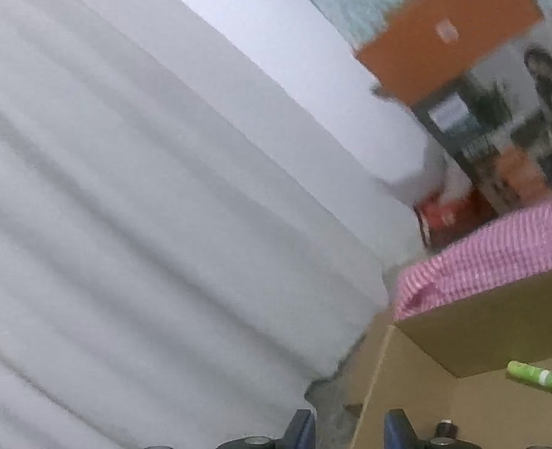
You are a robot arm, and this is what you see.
Which is the closer of the two, the surface at (251, 8) or the surface at (129, 216)? Answer in a sentence.
Of the surface at (251, 8) and the surface at (129, 216), the camera is closer to the surface at (129, 216).

Along the optical axis, what's the offset from the surface at (97, 350) to the surface at (127, 2)? [meters] Answer in a sentence.
Seen from the camera, the surface at (127, 2) lies further off than the surface at (97, 350) by about 0.21 metres.

Report the depth value at the surface at (371, 401). [meters] Answer in a sentence.
Looking through the camera, the surface at (371, 401) is about 0.38 metres away.

Camera distance of the surface at (180, 145)? [meters] Answer in a sentence.
In camera coordinates, the surface at (180, 145) has a depth of 1.39 metres.

Camera-to-surface at (344, 332) range? [meters] Tell me briefly.
The depth at the surface at (344, 332) is 1.49 metres.

